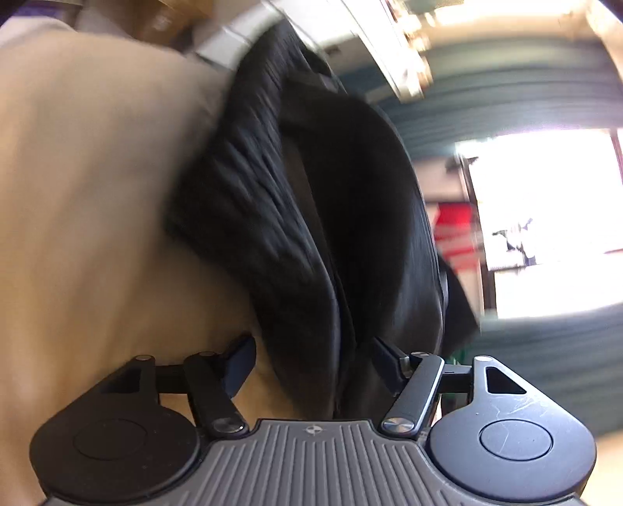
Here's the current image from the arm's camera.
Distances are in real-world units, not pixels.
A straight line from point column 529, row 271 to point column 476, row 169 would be 0.81 meters long.
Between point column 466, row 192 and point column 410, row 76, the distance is 0.81 meters.
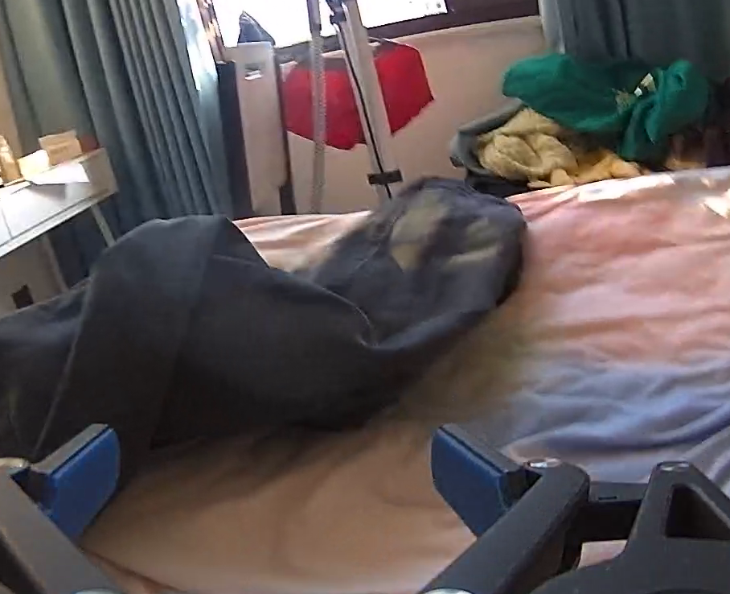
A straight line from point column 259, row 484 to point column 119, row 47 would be 1.86 meters long.
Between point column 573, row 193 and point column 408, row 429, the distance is 0.42 meters.
